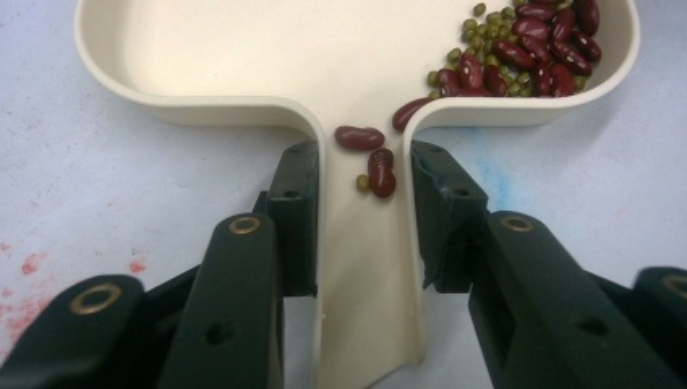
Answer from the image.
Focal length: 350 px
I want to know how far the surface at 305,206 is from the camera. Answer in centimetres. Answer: 6.3 centimetres
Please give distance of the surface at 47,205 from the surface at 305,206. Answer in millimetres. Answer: 100 millimetres
